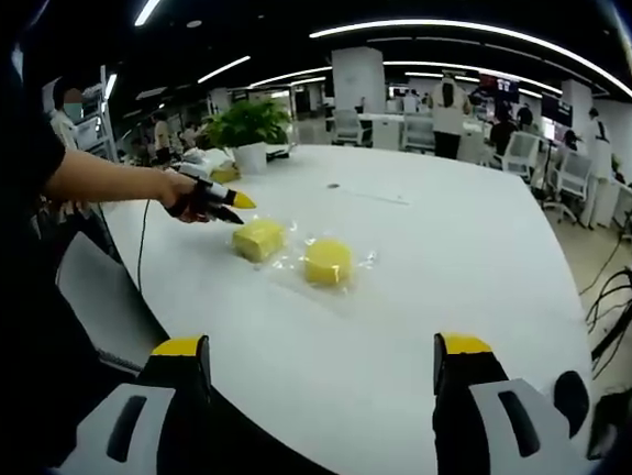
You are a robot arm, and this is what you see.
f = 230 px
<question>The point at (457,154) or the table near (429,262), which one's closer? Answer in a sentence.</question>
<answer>Measured from the camera, the closer of the table near (429,262) and the point at (457,154) is the table near (429,262).</answer>
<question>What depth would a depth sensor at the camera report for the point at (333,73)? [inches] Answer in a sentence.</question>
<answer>The point at (333,73) has a depth from the camera of 186.7 inches.</answer>
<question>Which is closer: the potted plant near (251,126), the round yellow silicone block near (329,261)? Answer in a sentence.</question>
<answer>From the camera's viewpoint, the closer of the potted plant near (251,126) and the round yellow silicone block near (329,261) is the round yellow silicone block.</answer>
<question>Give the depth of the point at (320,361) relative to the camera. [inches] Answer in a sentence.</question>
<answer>The distance between the lens and the point at (320,361) is 9.8 inches.</answer>
